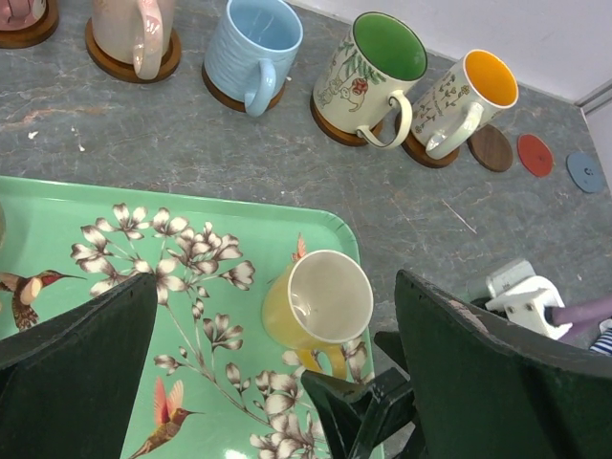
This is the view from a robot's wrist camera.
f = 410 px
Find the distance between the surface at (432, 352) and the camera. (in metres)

0.115 meters

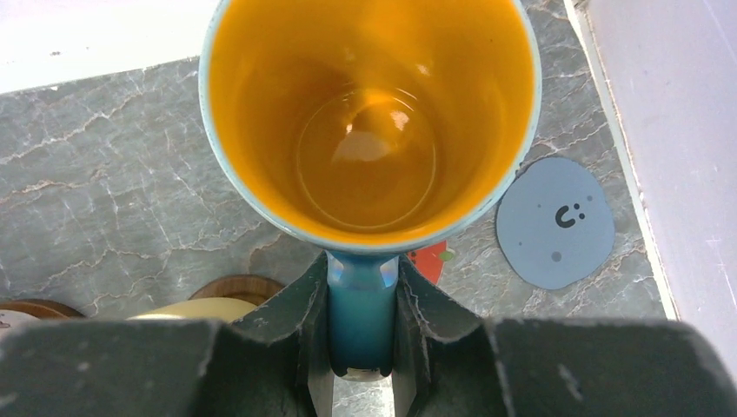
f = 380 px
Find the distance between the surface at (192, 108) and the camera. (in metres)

0.249 meters

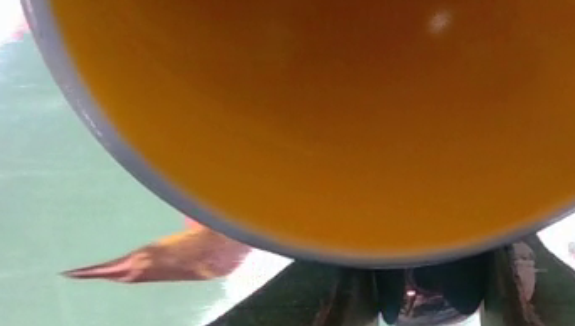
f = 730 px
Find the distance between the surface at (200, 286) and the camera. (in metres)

0.213 meters

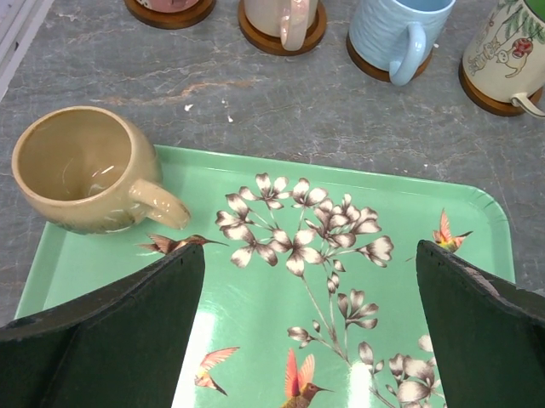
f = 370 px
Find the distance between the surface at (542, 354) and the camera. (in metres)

0.063 meters

